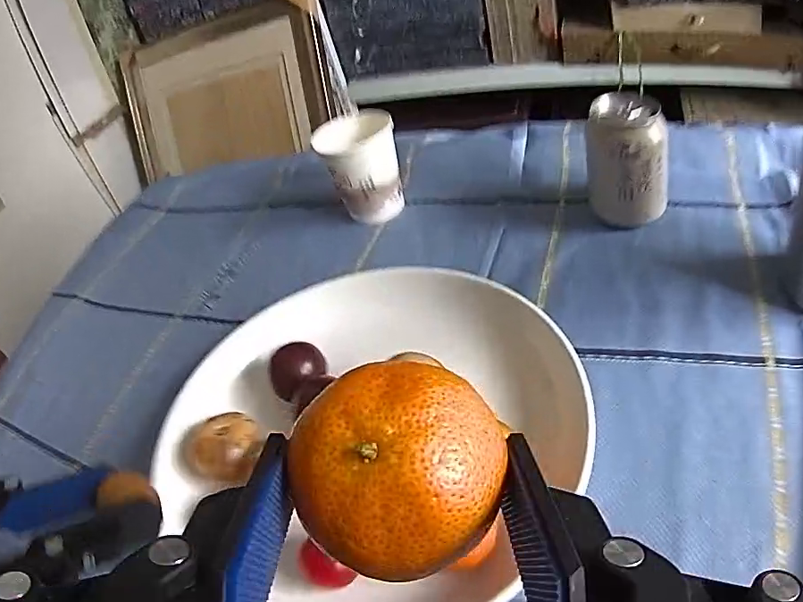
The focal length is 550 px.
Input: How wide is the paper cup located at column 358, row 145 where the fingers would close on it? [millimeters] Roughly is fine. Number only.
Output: 59
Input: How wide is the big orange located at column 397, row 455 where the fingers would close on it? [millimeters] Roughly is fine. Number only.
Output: 44
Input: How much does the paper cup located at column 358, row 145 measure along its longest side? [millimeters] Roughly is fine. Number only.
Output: 103
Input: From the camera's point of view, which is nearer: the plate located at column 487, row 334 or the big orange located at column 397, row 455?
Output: big orange
